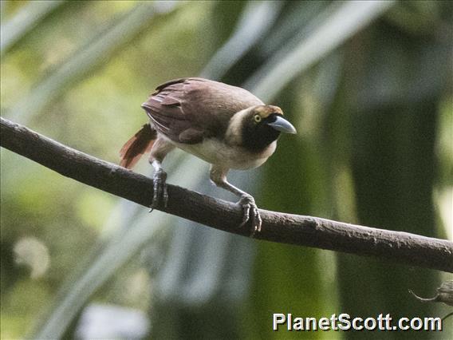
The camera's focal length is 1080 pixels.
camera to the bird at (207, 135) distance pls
130.1 centimeters.
